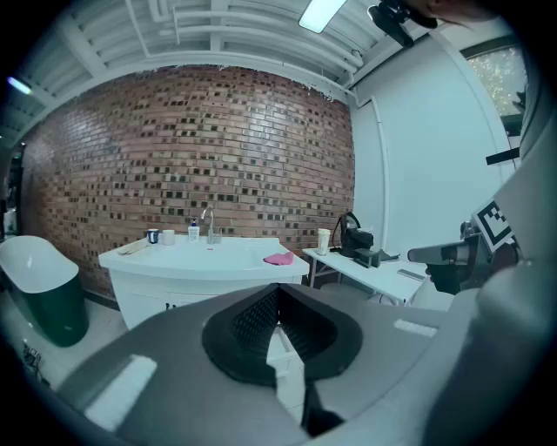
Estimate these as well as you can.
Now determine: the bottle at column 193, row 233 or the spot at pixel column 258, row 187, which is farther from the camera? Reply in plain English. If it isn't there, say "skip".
Out of the bottle at column 193, row 233 and the spot at pixel column 258, row 187, the one further from the camera is the spot at pixel column 258, row 187.
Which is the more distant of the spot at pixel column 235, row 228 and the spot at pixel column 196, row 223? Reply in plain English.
Of the spot at pixel column 235, row 228 and the spot at pixel column 196, row 223, the camera is farther from the spot at pixel column 235, row 228.
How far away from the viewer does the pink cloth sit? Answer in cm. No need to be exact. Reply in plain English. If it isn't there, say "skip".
The camera is separated from the pink cloth by 68 centimeters.
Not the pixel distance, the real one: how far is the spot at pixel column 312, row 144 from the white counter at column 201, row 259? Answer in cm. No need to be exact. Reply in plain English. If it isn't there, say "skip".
The distance separating the spot at pixel column 312, row 144 and the white counter at column 201, row 259 is roughly 128 centimeters.
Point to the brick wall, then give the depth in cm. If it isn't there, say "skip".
column 175, row 149, 75 centimeters
